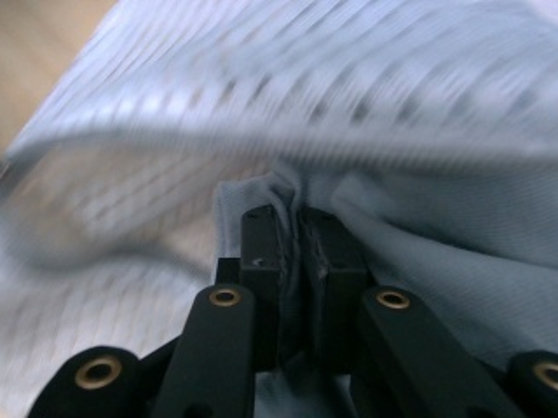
Input: I'd like the distance from the camera to the grey cloth at pixel x=445, y=253. (Unit: inches) Leave out the unit.
Output: 3.8
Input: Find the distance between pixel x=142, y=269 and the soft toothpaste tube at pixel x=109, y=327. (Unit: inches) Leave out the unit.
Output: soft toothpaste tube not found
